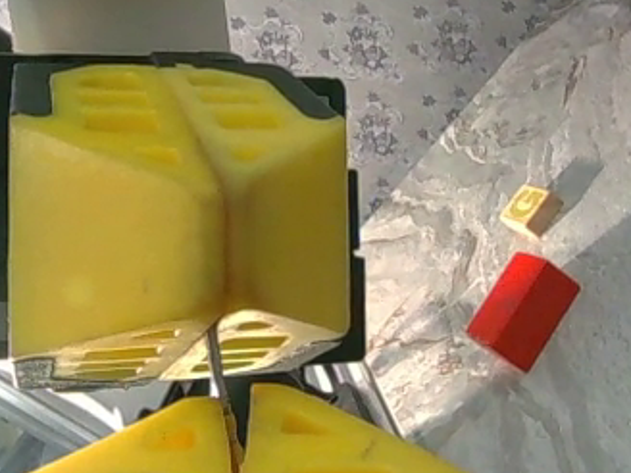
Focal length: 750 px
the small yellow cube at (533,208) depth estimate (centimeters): 51.1
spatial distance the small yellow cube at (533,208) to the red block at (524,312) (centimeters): 9.2
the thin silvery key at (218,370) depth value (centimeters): 9.6
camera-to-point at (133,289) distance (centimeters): 8.8
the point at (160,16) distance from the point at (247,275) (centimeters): 9.6
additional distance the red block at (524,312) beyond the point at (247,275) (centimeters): 36.1
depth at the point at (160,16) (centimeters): 16.1
